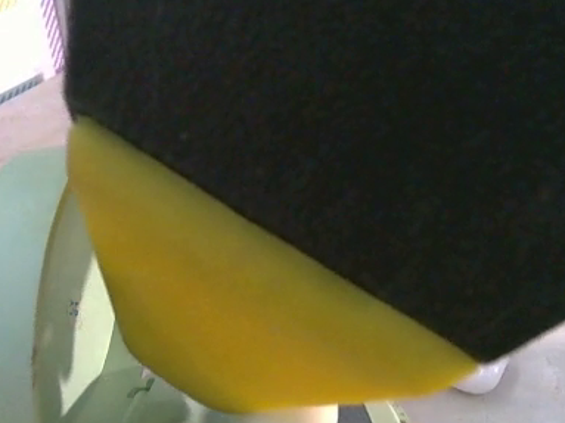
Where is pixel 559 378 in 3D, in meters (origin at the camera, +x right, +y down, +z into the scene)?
(0.158, 0.095, 0.328)

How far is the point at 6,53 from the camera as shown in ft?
2.22

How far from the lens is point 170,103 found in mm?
37

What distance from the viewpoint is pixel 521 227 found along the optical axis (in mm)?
36

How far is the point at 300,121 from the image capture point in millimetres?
36

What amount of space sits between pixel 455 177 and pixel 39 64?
0.79 meters

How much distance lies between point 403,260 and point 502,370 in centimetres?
31.0

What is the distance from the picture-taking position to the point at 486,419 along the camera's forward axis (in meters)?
0.30

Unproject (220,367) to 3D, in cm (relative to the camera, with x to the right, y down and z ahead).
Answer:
(-0.6, 1.4, 5.1)

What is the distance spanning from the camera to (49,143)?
0.56 meters

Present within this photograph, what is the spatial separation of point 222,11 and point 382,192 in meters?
0.01

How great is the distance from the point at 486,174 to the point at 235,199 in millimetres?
16

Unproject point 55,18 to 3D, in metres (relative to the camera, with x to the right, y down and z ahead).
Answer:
(-0.293, -0.248, 0.748)

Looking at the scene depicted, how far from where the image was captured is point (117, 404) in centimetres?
7.7

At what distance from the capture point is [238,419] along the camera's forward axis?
61 millimetres

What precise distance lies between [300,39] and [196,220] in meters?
0.01

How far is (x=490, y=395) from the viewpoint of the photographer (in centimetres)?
31.5
